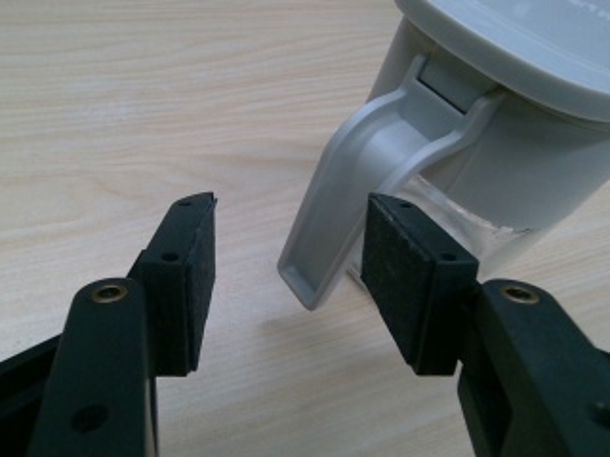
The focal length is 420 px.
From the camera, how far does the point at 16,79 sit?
0.22 meters

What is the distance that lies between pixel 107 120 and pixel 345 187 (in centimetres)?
15.9

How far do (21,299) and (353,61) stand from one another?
0.845ft

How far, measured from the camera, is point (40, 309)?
0.15 metres

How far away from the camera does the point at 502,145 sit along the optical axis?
0.387ft

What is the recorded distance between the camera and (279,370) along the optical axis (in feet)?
0.51

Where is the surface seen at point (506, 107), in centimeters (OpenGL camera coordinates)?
(5.1, 3.1, -11.1)

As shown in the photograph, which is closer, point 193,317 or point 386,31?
point 193,317

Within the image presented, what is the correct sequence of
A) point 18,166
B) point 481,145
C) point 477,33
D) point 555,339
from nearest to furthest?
point 555,339
point 477,33
point 481,145
point 18,166

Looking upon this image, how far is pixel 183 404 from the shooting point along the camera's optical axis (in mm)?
139

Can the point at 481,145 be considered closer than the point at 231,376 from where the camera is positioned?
Yes

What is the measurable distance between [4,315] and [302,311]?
114 millimetres

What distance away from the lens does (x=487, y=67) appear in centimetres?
10.2

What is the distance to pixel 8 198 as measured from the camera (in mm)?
172

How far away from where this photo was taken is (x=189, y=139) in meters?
0.22

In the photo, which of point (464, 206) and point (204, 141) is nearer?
point (464, 206)

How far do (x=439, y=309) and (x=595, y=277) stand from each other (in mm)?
185

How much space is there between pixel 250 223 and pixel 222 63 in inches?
5.27

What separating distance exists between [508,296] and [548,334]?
10mm

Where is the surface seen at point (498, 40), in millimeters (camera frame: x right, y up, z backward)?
(44, 43, -99)

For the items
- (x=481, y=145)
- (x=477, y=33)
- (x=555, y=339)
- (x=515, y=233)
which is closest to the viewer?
(x=555, y=339)

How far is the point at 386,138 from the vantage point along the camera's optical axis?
0.409 feet

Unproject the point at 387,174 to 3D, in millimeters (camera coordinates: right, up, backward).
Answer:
(21, 14, -111)
